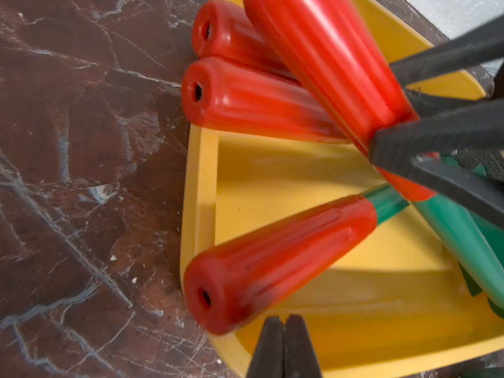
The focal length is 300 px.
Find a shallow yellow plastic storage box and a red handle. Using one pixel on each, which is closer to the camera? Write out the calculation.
Shallow yellow plastic storage box: pixel (390, 312), depth ≈ 25.2 cm
Red handle: pixel (303, 15), depth ≈ 8.1 cm
Comparison: 8.1 < 25.2
Answer: red handle
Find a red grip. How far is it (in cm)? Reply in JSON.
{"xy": [255, 269], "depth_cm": 9.9}
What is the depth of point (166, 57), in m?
0.208
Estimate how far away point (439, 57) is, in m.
0.112
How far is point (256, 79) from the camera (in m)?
0.120
